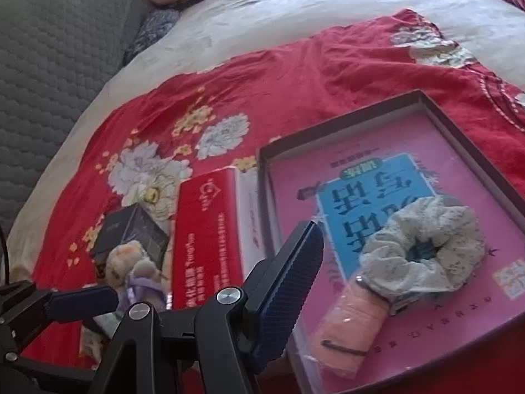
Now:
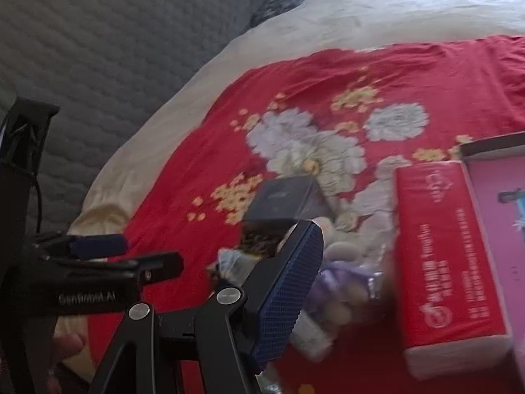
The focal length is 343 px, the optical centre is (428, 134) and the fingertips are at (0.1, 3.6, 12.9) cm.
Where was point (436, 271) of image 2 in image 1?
[194, 277]
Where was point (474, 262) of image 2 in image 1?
[225, 265]
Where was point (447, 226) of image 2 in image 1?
[208, 232]
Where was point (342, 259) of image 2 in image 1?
[144, 275]
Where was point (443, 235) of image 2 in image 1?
[204, 241]
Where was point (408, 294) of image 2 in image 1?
[173, 302]
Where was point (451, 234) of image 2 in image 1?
[210, 239]
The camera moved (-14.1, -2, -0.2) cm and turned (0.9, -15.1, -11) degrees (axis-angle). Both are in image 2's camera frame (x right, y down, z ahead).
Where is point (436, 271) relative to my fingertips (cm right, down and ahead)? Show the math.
Same point in image 1: (194, 277)
Lens distortion: too large to triangulate
Estimated depth ≈ 23.7 cm
Right of the camera ≈ 0.5 cm
Down from the camera ≈ 10.0 cm
Offset = (right, down, depth) - fingertips = (0.5, 10.0, 23.7) - (0.1, 3.6, 12.9) = (0.4, 6.4, 10.8) cm
Is that point where the fingertips would close? no
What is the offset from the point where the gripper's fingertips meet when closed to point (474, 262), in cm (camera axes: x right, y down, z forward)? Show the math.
Same point in image 1: (225, 265)
Lens distortion: too large to triangulate
Estimated depth ≈ 24.1 cm
Right of the camera ≈ 3.4 cm
Down from the camera ≈ 9.5 cm
Offset = (right, down, depth) - fingertips = (3.4, 9.5, 24.1) - (0.1, 3.6, 12.9) = (3.3, 5.9, 11.2) cm
Is that point where the fingertips would close? no
